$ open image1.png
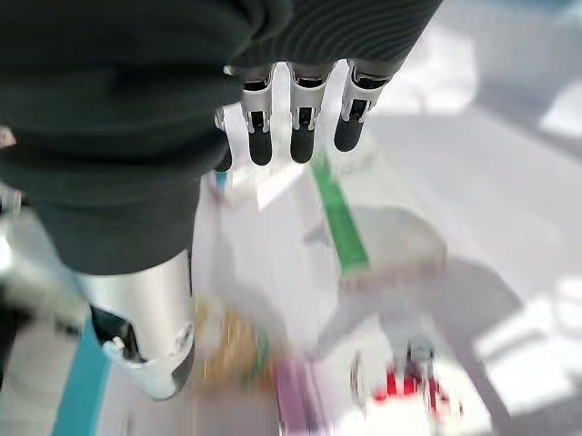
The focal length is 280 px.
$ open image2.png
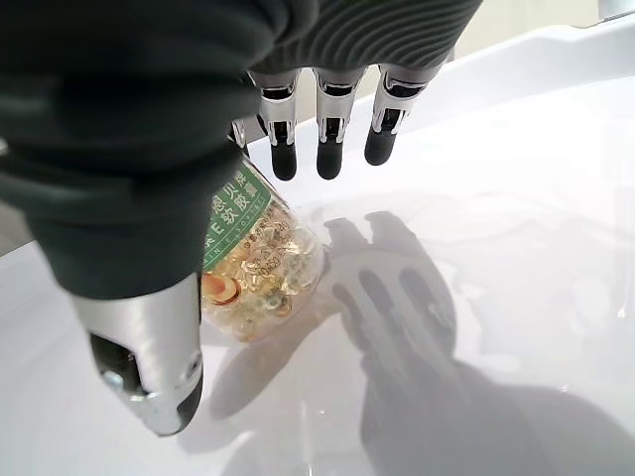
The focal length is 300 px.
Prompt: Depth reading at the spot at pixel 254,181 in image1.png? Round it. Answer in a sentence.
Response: It's 37 cm away.

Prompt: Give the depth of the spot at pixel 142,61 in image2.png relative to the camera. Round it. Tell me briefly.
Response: Close to 4 cm.

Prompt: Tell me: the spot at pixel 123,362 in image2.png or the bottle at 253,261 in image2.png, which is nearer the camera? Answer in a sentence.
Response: The spot at pixel 123,362 in image2.png is closer.

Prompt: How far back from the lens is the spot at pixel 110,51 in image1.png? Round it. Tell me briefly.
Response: Roughly 4 cm from the viewpoint.

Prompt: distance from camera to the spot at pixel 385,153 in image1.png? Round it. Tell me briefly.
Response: Roughly 32 cm.

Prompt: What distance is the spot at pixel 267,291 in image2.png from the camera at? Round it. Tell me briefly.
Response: 12 cm from the camera.

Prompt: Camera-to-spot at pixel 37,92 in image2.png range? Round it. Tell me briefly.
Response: Somewhere near 4 cm.

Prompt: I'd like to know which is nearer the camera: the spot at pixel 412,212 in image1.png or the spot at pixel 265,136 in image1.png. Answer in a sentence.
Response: Pretty sure it's the spot at pixel 265,136 in image1.png.

